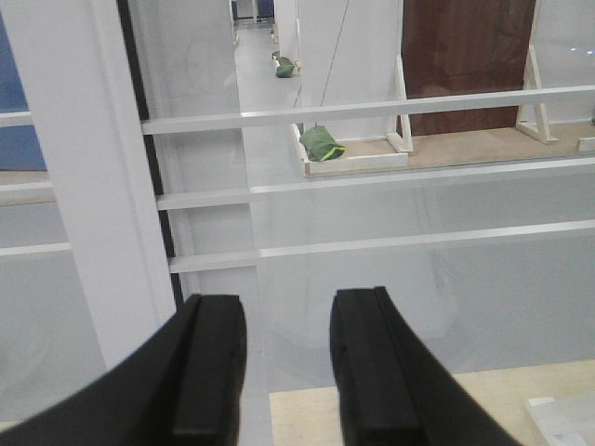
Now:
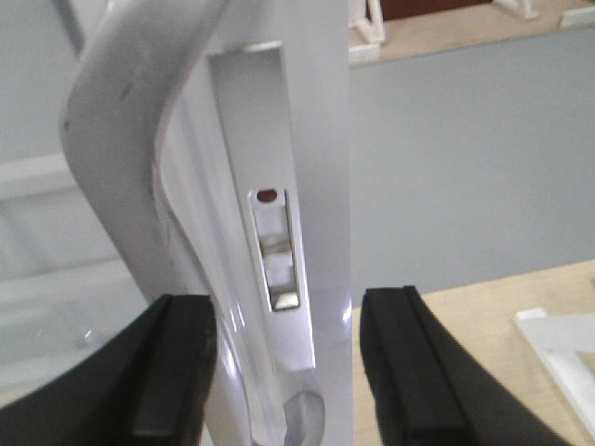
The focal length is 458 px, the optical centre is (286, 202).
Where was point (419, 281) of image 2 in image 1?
hidden
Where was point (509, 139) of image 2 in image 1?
[526, 243]
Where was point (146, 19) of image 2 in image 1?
out of view
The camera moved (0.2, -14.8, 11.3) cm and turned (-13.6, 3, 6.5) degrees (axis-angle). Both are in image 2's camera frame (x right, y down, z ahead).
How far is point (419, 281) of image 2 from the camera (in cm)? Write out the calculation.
Same point in image 1: hidden, so can't triangulate
Depth by eye ~ 135.3 cm
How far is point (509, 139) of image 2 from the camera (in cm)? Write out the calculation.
Same point in image 1: (526, 243)
Lens distortion: small
Corrected for the turn = (526, 243) rotated by (13.6, -3, -6.5) degrees = (496, 108)
Shift in y = 108 - 139 = -31 px
Pixels from centre = 108 - 202 = -94 px
Depth = (focal length * move down - pixels from centre * move ahead) / shift = (458 * (-14.8) - (-94) * 11.3) / (-31) = (-6778.4 - (-1062.2)) / (-31) = -5716.2 / (-31) = 184.4 cm
